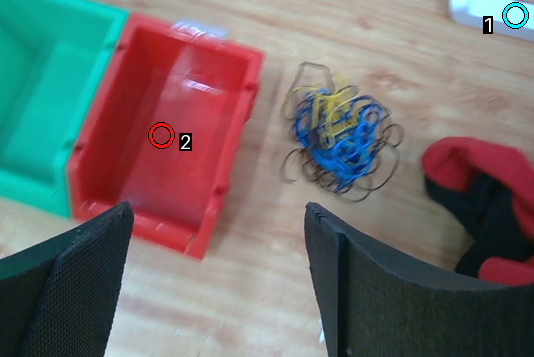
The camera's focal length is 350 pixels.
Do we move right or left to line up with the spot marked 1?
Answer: right
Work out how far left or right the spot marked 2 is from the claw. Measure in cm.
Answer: left by 7 centimeters
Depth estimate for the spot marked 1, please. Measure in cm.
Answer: approximately 37 centimeters
